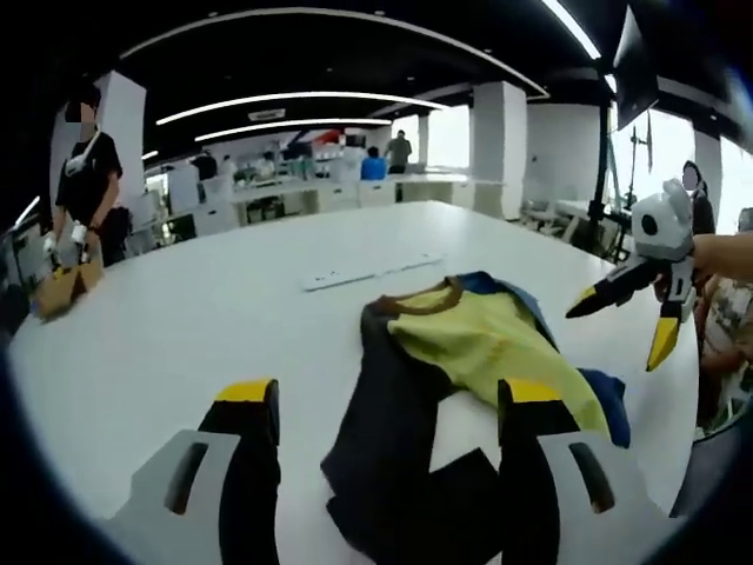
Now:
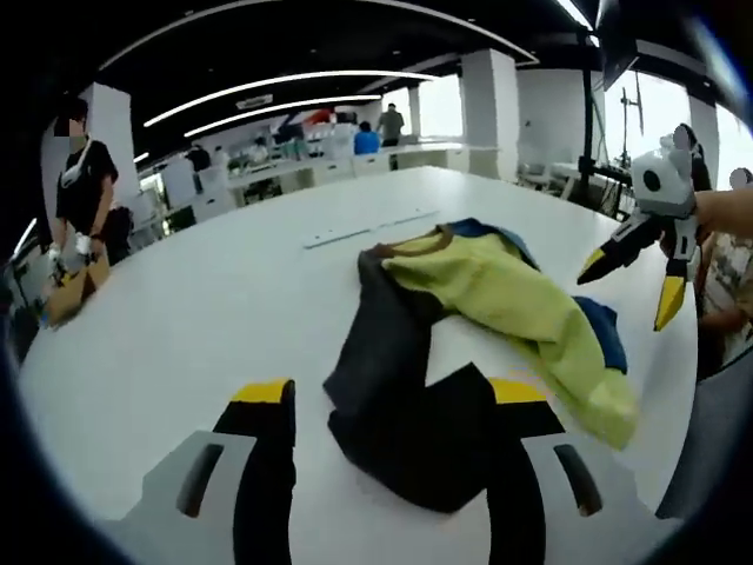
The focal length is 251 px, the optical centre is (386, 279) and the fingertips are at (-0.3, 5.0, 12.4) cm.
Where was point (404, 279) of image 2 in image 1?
[410, 347]
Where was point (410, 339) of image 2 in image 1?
[414, 418]
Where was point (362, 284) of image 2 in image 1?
[365, 346]
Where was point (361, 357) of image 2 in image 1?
[362, 434]
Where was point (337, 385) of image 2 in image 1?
[335, 466]
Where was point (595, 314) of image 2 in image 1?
[605, 390]
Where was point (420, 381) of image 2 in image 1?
[424, 468]
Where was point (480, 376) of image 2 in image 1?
[487, 463]
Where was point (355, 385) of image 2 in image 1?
[356, 466]
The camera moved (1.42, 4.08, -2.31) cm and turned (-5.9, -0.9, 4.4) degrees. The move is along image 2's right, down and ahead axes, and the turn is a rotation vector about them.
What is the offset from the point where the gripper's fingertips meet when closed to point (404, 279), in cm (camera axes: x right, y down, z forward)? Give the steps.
In image 1: (410, 347)
Lens distortion: small
Corrected for the turn = (410, 347) rotated by (5.9, 0.9, -4.4) degrees = (417, 318)
Shift in y = 318 - 279 = 39 px
Pixels from centre = 318 - 279 = 39 px
Depth = (focal length * move down - pixels from centre * move ahead) / shift = (251 * 4.08 - 39 * (-2.31)) / 39 = (1024.08 - (-90.09)) / 39 = 1114.17 / 39 = 28.6 cm
Right of the camera = (x - centre x) * depth / focal length = (404 - 386) * 28.6 / 251 = 2.1 cm
Down from the camera = (y - centre y) * depth / focal length = (279 - 279) * 28.6 / 251 = 0.0 cm
Offset = (right, down, depth) - fingertips = (2.1, 0.0, 28.6) - (-0.3, 5.0, 12.4) = (2.4, -5.0, 16.2) cm
Would closing now pinch that exact spot? no
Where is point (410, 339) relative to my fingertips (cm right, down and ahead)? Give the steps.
In image 1: (414, 418)
Lens distortion: too large to triangulate
Estimated depth ~ 18.9 cm
Right of the camera ~ 1.8 cm
Down from the camera ~ 4.7 cm
Offset = (right, down, depth) - fingertips = (1.8, 4.7, 18.9) - (-0.3, 5.0, 12.4) = (2.1, -0.3, 6.5) cm
Would closing now pinch that exact spot? no
